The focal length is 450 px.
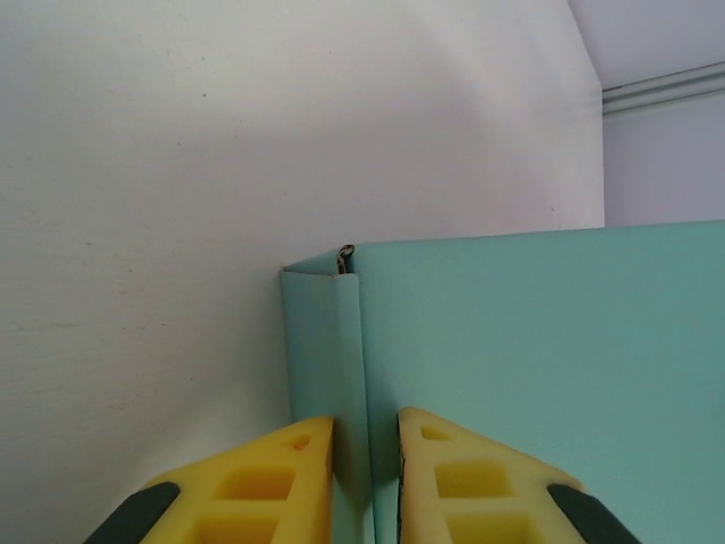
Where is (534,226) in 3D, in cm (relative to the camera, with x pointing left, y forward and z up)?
(-13.1, 33.1, 3.4)

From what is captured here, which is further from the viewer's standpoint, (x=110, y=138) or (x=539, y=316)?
(x=539, y=316)

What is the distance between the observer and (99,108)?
0.272 ft

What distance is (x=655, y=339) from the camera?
5.06 inches

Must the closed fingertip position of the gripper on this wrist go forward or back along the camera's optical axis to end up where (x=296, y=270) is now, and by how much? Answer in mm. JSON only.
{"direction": "forward", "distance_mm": 22}

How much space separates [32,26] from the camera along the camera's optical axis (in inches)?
2.94

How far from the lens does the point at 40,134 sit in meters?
0.07

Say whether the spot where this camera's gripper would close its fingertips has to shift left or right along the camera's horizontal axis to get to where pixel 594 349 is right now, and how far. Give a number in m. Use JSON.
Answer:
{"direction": "right", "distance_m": 0.063}

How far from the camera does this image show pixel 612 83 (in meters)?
0.64

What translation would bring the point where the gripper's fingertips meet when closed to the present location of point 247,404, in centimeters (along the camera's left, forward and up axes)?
(2.9, 1.7, 0.2)

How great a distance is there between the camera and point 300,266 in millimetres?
116

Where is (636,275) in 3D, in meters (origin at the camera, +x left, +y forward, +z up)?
(-0.077, 0.123, -0.001)

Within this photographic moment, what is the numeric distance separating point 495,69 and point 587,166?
0.33 meters

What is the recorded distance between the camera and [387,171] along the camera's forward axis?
0.544 ft

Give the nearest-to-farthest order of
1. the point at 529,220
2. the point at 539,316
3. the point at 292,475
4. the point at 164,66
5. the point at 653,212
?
1. the point at 292,475
2. the point at 164,66
3. the point at 539,316
4. the point at 529,220
5. the point at 653,212

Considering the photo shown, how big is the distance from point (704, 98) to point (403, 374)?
0.74 metres

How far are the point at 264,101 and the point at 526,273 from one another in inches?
3.20

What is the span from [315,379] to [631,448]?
98 millimetres

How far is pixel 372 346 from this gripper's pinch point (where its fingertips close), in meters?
0.02

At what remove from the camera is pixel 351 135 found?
0.15 meters

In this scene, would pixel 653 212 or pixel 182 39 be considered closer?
pixel 182 39

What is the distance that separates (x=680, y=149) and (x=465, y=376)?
712 mm

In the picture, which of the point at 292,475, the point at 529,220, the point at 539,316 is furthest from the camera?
the point at 529,220

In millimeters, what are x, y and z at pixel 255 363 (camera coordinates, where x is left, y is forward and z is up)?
(26, 112, -23)

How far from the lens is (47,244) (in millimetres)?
76

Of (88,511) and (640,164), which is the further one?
(640,164)
